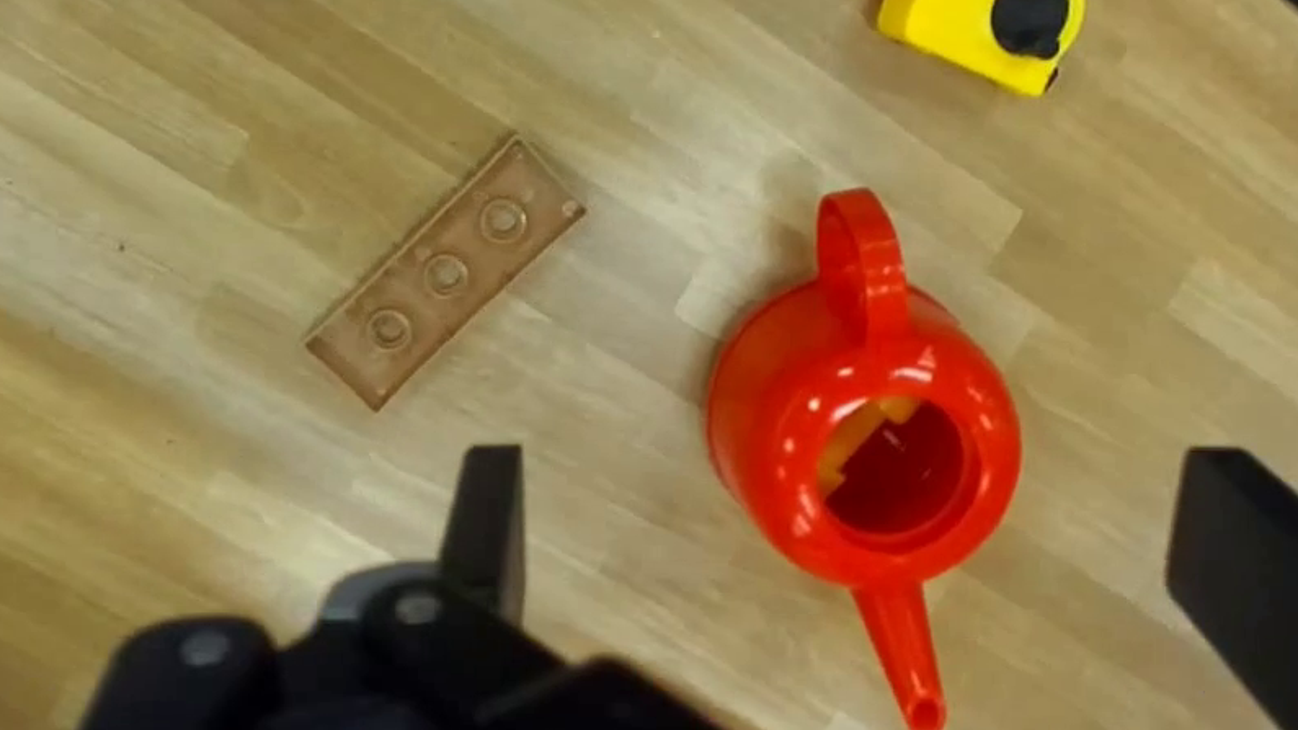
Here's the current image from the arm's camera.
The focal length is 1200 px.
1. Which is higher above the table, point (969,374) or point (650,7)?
point (969,374)
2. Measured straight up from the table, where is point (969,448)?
0.081m
